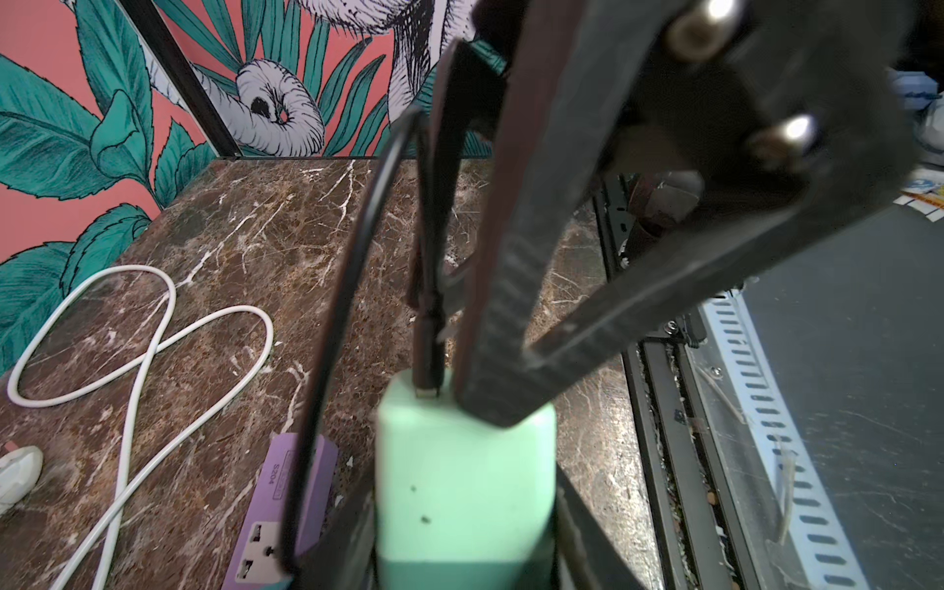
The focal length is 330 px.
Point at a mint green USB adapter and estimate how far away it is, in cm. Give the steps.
Location: (467, 476)
Endpoints: (375, 479), (555, 481)
Size in the image = √((555 − 375)² + (481 − 479)²) = 180 px
Actual size ≈ 3.9 cm
Distance from the camera = focal length × actual size ÷ size in the image = 330 × 3.9 ÷ 180 = 7.2 cm
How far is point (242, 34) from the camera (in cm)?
56.2
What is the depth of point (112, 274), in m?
0.47
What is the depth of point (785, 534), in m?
0.24
